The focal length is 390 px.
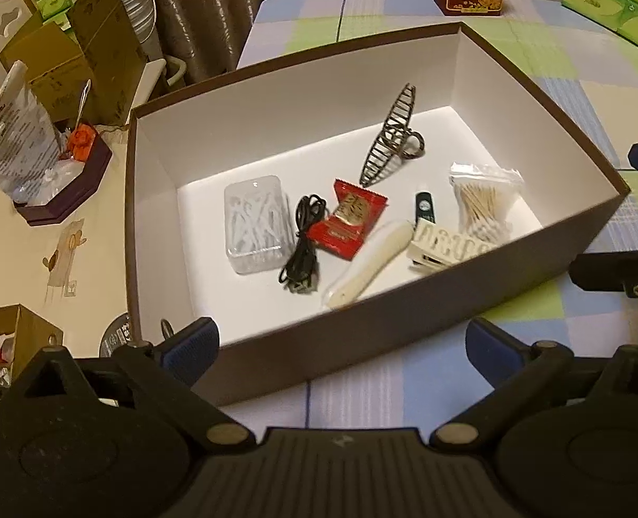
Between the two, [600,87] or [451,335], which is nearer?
[451,335]

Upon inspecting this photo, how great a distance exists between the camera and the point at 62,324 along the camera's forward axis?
686 mm

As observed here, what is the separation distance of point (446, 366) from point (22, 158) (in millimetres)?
1065

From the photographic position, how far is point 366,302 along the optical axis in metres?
0.208

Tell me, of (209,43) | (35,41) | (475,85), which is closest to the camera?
(475,85)

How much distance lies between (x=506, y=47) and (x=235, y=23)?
4.257ft

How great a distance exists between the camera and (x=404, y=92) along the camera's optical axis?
35.0 centimetres

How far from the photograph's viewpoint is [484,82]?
1.158 feet

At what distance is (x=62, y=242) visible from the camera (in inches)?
31.20

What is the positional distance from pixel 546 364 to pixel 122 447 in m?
0.090

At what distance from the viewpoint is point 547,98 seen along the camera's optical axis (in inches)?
10.74

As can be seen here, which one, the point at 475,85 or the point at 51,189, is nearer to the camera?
the point at 475,85

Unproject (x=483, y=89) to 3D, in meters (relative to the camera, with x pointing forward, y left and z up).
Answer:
(0.360, -0.173, 0.178)

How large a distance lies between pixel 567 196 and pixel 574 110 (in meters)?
0.234

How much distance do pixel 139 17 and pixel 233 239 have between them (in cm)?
132.3

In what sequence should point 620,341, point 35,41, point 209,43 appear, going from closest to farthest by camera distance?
point 620,341 < point 35,41 < point 209,43

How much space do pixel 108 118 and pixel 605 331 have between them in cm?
123.8

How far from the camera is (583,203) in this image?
0.899 ft

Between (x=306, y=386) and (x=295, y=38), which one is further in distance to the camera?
(x=295, y=38)

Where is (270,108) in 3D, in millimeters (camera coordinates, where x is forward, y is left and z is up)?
(375, 50, 152)

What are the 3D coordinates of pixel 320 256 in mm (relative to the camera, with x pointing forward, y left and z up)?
(361, -1, 2)

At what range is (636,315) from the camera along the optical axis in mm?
286

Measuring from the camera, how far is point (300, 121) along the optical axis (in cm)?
40.0
